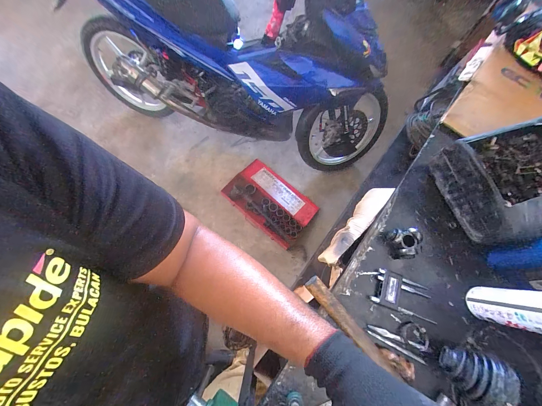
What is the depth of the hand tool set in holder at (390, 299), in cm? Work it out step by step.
Opposite edges: (368, 296), (436, 322)
Real span ≈ 15.2 cm
Span in pixels = √((436 - 368)² + (322 - 296)²) = 73 px
Focal length ≈ 230 px
Depth = focal length · real span / span in pixels = 230 · 15.2 / 73 = 47.9 cm
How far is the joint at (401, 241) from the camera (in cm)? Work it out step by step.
Opposite edges: (380, 236), (422, 236)
Real span ≈ 9.0 cm
Span in pixels = 422 - 380 = 42 px
Depth = focal length · real span / span in pixels = 230 · 9.0 / 42 = 49.3 cm
